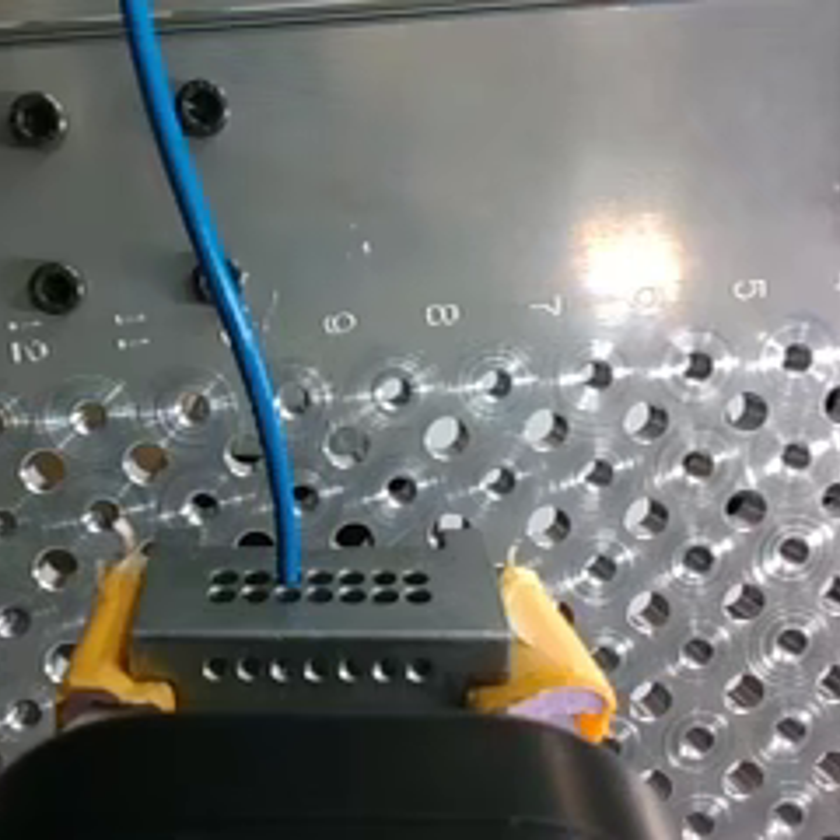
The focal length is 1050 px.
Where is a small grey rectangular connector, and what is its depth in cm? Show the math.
Pixel: (369, 638)
Edge pixels: (133, 628), (504, 619)
Size in pixels = √((504 − 133)² + (628 − 619)²) = 371 px
Real size ≈ 4.0 cm
Distance = focal length × real size ÷ size in pixels = 1050 × 4.0 ÷ 371 = 11.3 cm
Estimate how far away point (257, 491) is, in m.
0.21
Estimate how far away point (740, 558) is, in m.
0.22
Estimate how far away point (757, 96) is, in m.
0.20
